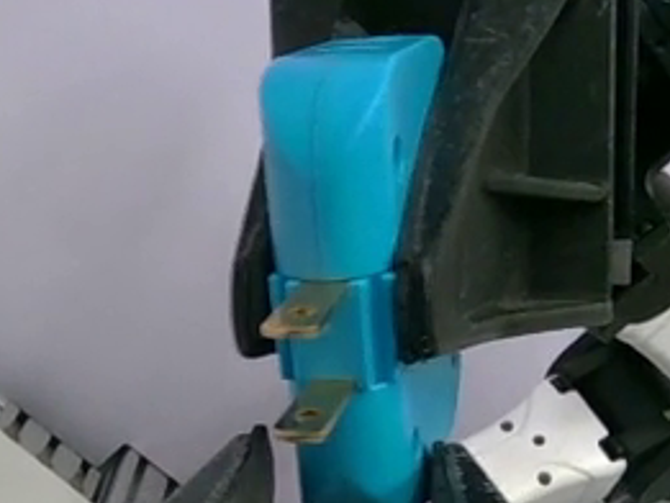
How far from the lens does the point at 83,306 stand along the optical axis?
75.6cm

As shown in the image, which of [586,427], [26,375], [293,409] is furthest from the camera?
[26,375]

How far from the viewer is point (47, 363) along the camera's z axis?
2.525 feet

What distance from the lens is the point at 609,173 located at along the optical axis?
18.6cm

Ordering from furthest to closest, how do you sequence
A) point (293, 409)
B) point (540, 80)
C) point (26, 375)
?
1. point (26, 375)
2. point (540, 80)
3. point (293, 409)

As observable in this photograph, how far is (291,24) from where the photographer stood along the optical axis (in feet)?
0.57

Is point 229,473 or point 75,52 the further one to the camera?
point 75,52

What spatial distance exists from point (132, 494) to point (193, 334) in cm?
12.7

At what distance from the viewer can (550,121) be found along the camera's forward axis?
0.19 meters

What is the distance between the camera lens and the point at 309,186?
11.9 cm

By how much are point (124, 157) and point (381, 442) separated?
62.0 cm

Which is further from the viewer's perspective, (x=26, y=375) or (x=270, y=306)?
(x=26, y=375)

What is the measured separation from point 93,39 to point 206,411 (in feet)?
0.94

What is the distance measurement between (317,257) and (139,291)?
648 millimetres

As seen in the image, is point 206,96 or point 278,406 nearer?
point 206,96

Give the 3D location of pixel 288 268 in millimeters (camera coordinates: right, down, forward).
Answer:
(-6, 2, 124)

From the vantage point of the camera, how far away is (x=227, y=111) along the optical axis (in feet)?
2.34

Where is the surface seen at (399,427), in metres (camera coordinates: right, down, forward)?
(0.008, 0.023, 0.127)

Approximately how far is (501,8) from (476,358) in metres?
0.63

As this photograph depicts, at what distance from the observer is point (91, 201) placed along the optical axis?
73.1 centimetres

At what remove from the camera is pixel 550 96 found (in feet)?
0.61

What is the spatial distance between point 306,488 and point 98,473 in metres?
0.68

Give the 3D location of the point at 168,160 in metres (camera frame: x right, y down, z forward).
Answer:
(-0.116, -0.063, 0.722)
